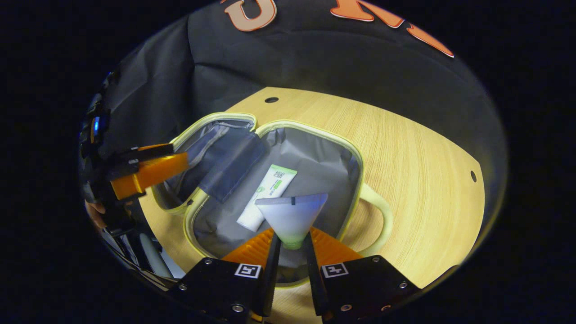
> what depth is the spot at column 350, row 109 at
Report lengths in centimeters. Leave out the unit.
41.3
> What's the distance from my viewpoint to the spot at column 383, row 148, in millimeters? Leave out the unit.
304
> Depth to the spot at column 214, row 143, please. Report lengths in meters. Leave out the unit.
0.318
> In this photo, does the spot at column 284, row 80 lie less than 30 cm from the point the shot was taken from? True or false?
False.
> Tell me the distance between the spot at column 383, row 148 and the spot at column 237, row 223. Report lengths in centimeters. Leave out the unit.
37.2
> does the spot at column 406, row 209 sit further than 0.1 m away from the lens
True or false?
True.
